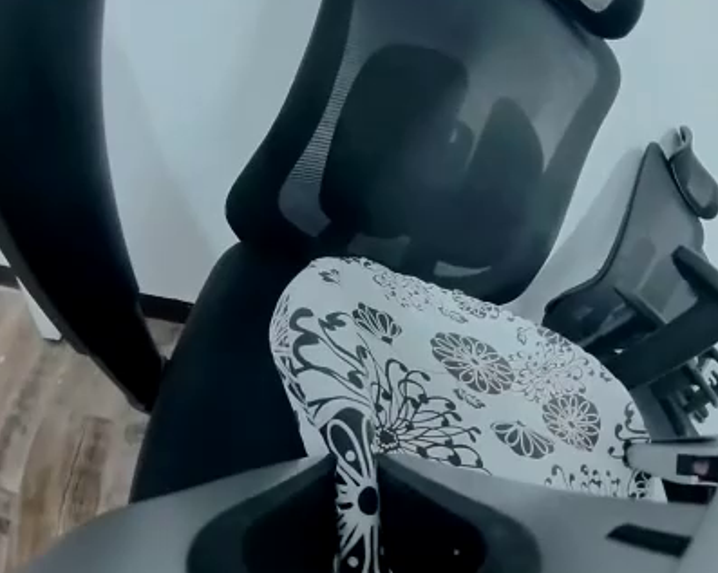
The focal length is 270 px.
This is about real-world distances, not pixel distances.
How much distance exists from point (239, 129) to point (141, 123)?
0.597 feet

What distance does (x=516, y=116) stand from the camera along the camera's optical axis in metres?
0.321

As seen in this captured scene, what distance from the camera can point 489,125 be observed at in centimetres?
31.7

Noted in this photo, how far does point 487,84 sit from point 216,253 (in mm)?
559

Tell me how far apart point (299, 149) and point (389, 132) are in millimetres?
102

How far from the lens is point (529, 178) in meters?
0.360

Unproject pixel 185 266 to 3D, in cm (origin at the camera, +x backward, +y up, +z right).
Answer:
(-55.3, 5.2, -38.6)

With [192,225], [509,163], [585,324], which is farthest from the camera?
[585,324]

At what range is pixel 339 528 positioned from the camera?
0.082 meters

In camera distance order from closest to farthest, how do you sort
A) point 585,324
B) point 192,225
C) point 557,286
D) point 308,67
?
point 308,67 < point 192,225 < point 585,324 < point 557,286

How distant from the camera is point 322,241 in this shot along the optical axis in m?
0.339

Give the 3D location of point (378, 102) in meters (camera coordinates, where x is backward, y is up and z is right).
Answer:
(-0.277, 0.203, 0.022)

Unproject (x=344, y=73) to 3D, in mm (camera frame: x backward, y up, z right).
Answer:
(-256, 226, -14)

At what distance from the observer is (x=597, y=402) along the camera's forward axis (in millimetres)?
217

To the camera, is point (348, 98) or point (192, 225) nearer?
point (348, 98)

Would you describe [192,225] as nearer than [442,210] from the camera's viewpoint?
No

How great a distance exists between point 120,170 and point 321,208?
436 mm

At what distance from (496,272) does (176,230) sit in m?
0.608

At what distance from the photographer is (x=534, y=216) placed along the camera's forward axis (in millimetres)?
387

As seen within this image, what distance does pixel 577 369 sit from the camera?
0.247 m

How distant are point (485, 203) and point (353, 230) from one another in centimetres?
18.8

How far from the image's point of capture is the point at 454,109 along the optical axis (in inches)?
11.79

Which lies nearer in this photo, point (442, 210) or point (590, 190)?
point (442, 210)
